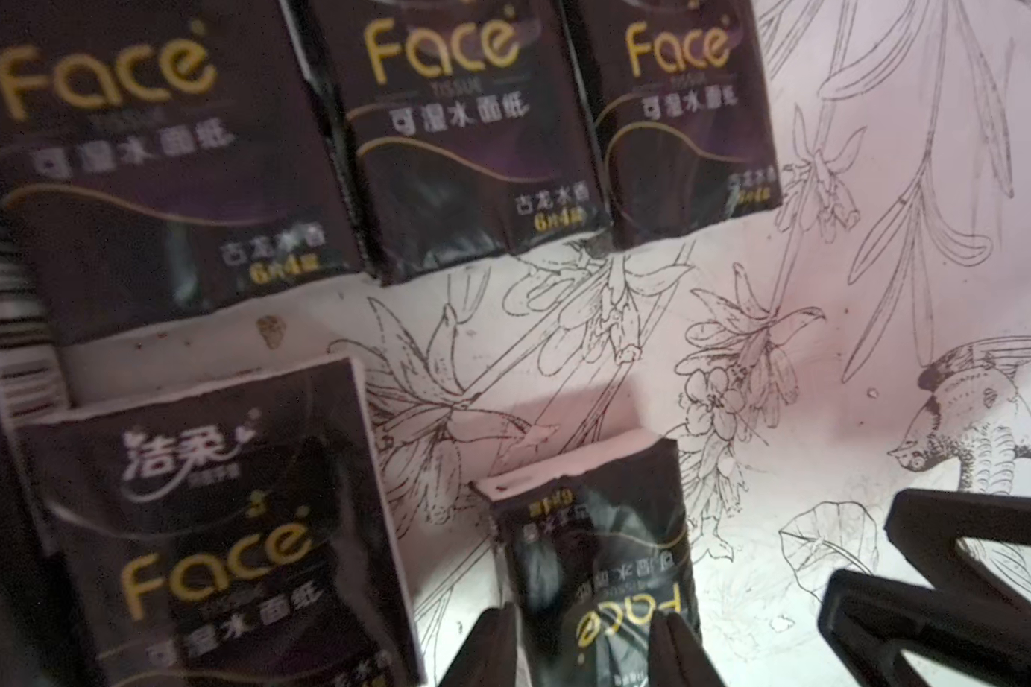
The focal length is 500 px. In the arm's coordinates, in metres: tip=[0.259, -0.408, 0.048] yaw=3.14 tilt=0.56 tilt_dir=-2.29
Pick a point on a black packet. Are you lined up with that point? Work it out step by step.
Black packet: at (214, 501)
Going straight down, the gripper lands at: (568, 612)
Error right in the picture ~ -0.060 m
Error up in the picture ~ 0.030 m
Picture right, in the arm's axes = (cos(yaw), sin(yaw)) = (cos(3.14), sin(3.14)) = (-1.000, 0.002)
Picture up, in the arm's axes = (-sin(yaw), cos(yaw)) = (-0.002, -1.000)
Move = error right * picture right + error up * picture up = -0.060 * (-1.000, 0.002) + 0.030 * (-0.002, -1.000) = (0.060, -0.030) m
Target = tip + move = (0.259, -0.408) + (0.060, -0.030) = (0.319, -0.438) m
Length of the move = sqrt(0.060**2 + (-0.030)**2) = 0.067 m
Lined up (within 0.02 m)? 0.067 >= 0.02, so no
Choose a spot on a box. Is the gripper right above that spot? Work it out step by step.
Box: at (109, 26)
Going straight down, the gripper lands at: (568, 612)
Error right in the picture ~ -0.069 m
Error up in the picture ~ 0.096 m
Picture right, in the arm's axes = (cos(yaw), sin(yaw)) = (cos(3.14), sin(3.14)) = (-1.000, 0.002)
Picture up, in the arm's axes = (-sin(yaw), cos(yaw)) = (-0.002, -1.000)
Move = error right * picture right + error up * picture up = -0.069 * (-1.000, 0.002) + 0.096 * (-0.002, -1.000) = (0.069, -0.096) m
Target = tip + move = (0.259, -0.408) + (0.069, -0.096) = (0.328, -0.504) m
Length of the move = sqrt(0.069**2 + (-0.096)**2) = 0.118 m
Lined up (within 0.02 m)? 0.118 >= 0.02, so no
